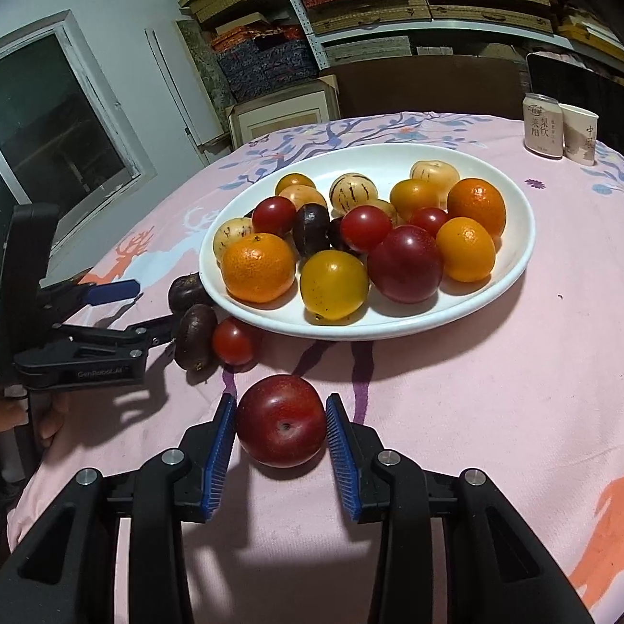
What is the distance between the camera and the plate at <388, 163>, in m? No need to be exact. 0.26 m
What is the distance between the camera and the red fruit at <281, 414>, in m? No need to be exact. 0.11 m
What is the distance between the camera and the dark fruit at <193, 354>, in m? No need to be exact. 0.16 m
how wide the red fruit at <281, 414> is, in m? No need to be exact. 0.04 m
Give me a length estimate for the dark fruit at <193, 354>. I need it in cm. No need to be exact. 4 cm
